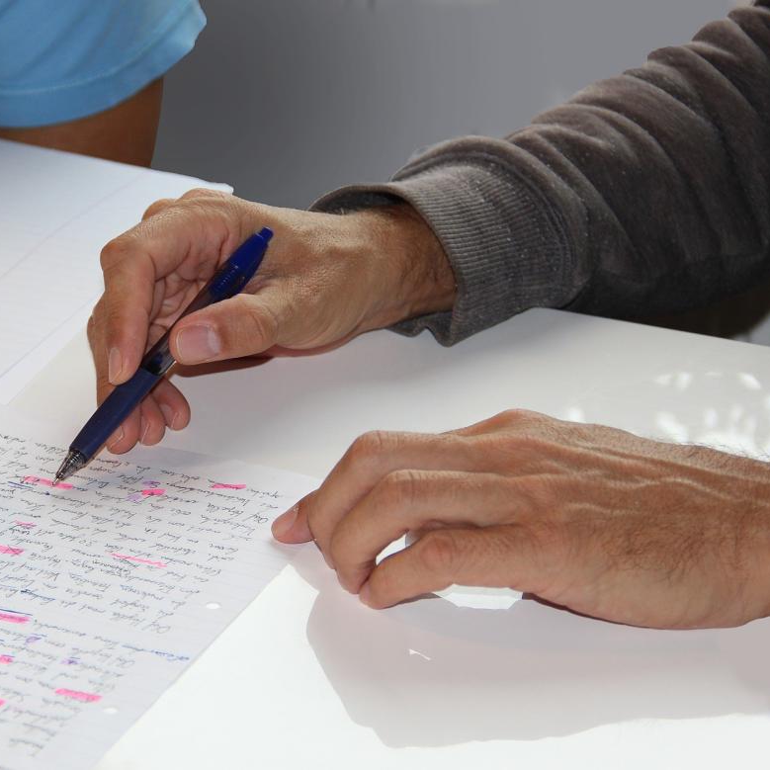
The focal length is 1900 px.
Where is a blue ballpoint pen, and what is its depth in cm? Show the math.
Location: (161, 356)
Opposite edges: (56, 479), (270, 230)
Size in the image = √((270 - 56)² + (479 - 230)²) = 328 px
Real size ≈ 13.2 cm
Distance = focal length × real size / size in the image = 1900 × 13.2 / 328 = 76.5 cm
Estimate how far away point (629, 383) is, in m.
0.792
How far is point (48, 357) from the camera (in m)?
0.822
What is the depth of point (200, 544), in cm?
70.5
